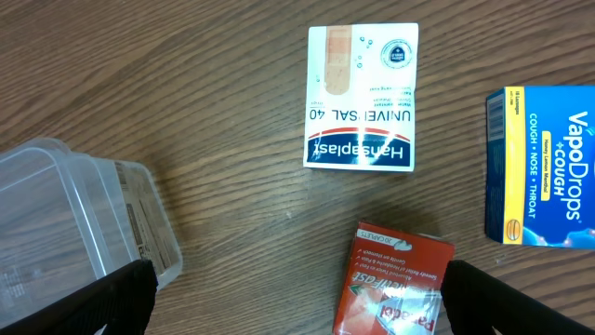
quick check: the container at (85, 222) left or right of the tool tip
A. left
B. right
A
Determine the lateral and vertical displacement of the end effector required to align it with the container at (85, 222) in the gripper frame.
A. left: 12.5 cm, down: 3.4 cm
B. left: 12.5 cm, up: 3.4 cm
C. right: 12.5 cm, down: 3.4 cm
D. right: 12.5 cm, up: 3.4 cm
A
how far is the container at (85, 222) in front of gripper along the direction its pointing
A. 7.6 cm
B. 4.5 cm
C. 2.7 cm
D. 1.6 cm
A
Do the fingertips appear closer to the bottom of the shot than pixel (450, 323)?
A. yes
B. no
B
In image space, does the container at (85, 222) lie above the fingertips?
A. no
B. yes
B
